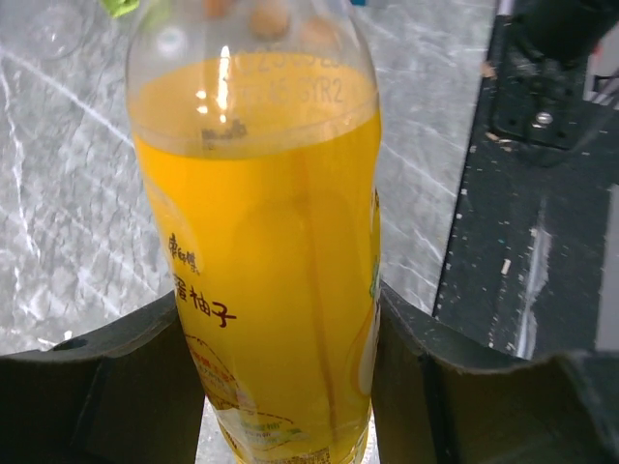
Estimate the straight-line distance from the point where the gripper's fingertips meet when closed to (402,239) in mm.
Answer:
164

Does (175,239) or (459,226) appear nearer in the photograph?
(175,239)

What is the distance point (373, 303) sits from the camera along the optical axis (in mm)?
90

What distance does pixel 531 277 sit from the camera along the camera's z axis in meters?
0.282

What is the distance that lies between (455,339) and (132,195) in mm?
283

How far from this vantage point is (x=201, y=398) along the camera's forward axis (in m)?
0.119

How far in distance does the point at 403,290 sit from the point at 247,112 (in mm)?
250

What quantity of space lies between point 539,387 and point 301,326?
44mm

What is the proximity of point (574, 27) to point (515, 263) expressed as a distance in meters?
0.182

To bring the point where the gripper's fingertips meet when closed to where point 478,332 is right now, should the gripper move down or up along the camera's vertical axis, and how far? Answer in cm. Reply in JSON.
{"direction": "down", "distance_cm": 5.4}

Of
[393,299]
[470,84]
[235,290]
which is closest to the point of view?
[235,290]

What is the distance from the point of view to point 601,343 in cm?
27.2

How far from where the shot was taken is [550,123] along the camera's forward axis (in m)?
0.304

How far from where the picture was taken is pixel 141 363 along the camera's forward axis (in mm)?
76

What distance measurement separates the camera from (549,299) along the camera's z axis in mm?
278

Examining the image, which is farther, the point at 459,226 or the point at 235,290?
the point at 459,226

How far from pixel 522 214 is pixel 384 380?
248 mm

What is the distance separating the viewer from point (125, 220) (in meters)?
0.296

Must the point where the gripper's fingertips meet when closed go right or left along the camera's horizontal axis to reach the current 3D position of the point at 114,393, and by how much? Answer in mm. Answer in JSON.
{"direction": "left", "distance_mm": 28}

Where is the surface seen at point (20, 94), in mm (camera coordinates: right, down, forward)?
(-246, -120, 320)

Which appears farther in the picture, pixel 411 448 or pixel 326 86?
pixel 411 448

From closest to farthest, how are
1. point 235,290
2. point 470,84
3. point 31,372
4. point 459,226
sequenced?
point 31,372
point 235,290
point 459,226
point 470,84

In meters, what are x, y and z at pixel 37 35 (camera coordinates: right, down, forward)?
(-0.241, -0.177, 0.333)

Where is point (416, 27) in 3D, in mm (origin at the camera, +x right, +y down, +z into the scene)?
(96, -184, 334)

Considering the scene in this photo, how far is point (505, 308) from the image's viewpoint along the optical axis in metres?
0.279

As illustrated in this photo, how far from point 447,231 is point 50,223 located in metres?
0.311

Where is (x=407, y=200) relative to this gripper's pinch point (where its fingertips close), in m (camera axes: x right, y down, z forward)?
(0.084, -0.044, 0.150)
